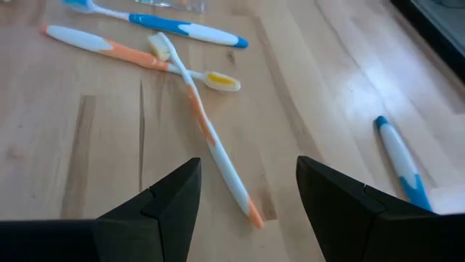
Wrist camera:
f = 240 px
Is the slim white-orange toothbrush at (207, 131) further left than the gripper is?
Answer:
Yes
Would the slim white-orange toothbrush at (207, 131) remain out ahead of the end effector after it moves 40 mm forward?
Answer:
Yes
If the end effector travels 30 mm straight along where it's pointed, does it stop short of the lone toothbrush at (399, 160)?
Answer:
Yes
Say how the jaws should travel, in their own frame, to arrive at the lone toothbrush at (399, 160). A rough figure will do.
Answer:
Right: 127 mm / down: 36 mm / forward: 75 mm
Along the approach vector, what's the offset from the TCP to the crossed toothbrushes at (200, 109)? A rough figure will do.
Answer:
88 mm
